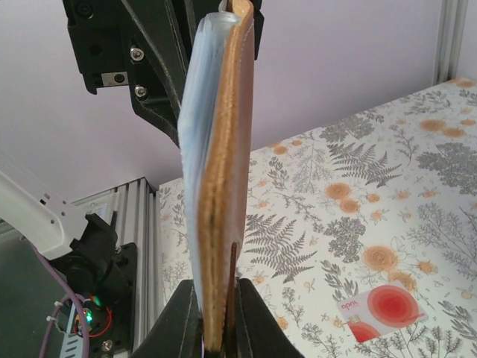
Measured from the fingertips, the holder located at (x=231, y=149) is 5.0 centimetres away.
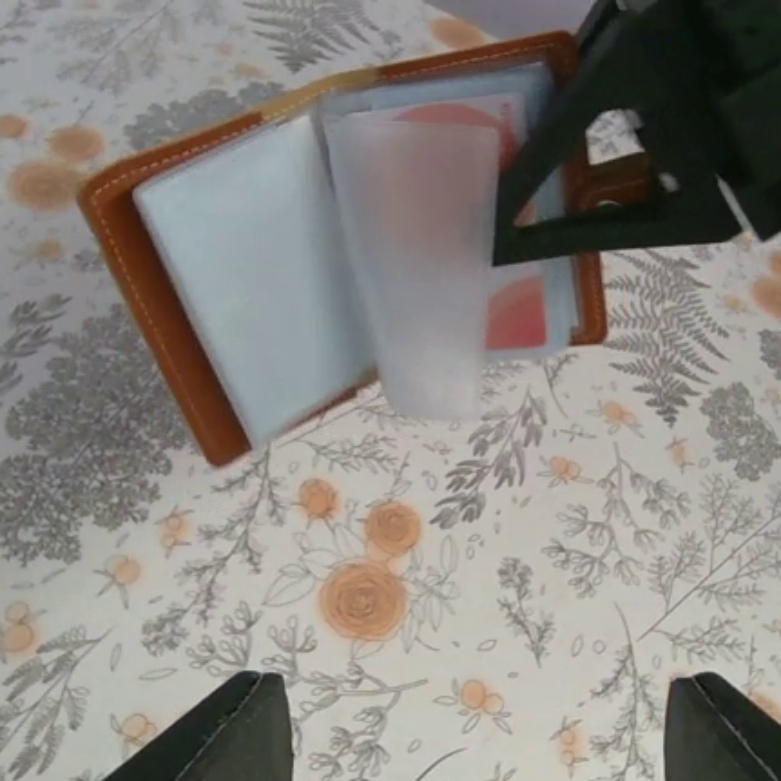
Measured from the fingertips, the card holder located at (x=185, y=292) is 16.8 centimetres away.
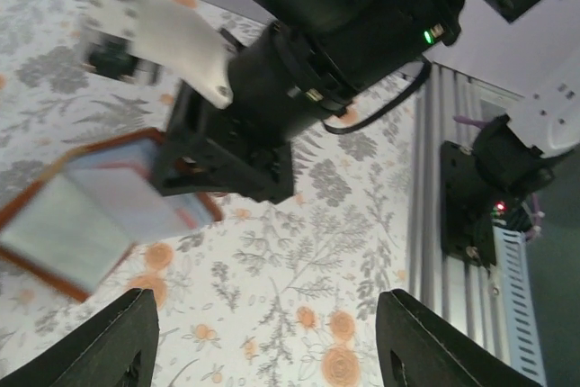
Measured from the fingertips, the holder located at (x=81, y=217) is 23.6 centimetres away.
